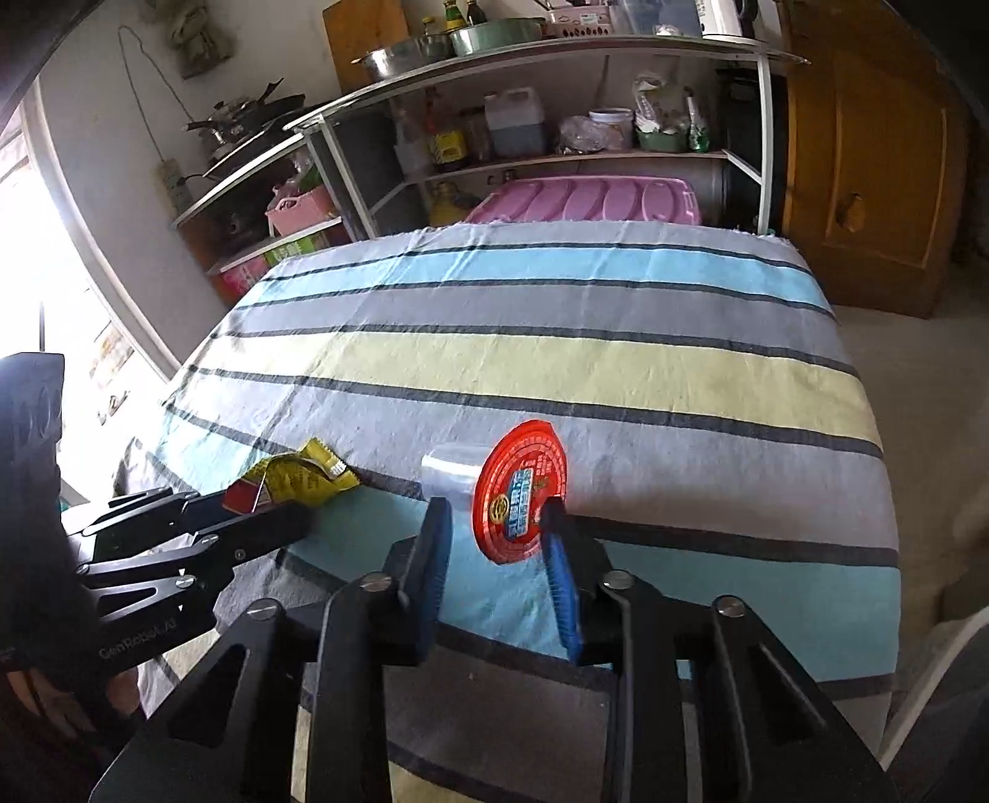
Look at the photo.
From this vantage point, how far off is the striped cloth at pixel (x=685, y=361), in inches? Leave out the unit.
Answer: 6.5
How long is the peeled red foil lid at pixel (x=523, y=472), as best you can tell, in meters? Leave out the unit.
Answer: 0.045
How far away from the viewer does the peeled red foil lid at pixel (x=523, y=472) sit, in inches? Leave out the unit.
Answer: 4.4
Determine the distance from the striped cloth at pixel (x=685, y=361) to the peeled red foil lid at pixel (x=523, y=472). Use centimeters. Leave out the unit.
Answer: 10.7
